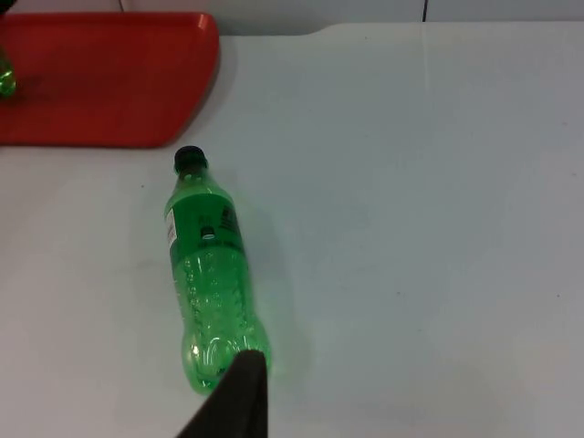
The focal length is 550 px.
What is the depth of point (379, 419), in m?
0.395
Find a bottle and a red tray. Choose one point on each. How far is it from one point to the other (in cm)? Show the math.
Bottle: pixel (224, 328), depth ≈ 36.9 cm
Red tray: pixel (119, 79), depth ≈ 67.5 cm
Difference in the image plane ≈ 29.7 cm
Depth difference = 67.5 − 36.9 = 30.6 cm
Total distance = √(difference in the image plane² + depth difference²) = √(29.7² + 30.6²) = 42.6 cm
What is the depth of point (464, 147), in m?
0.570
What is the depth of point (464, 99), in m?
0.620
